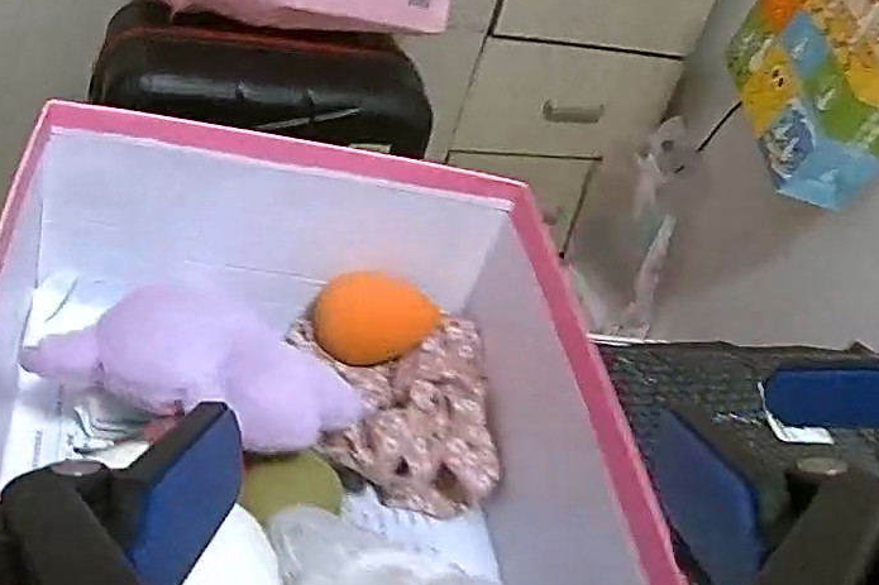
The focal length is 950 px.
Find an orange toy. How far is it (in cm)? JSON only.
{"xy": [373, 317], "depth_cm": 39.8}
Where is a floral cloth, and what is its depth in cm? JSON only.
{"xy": [428, 418], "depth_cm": 36.9}
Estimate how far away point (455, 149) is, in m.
1.353
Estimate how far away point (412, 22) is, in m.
0.995
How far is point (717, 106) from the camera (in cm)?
134.8
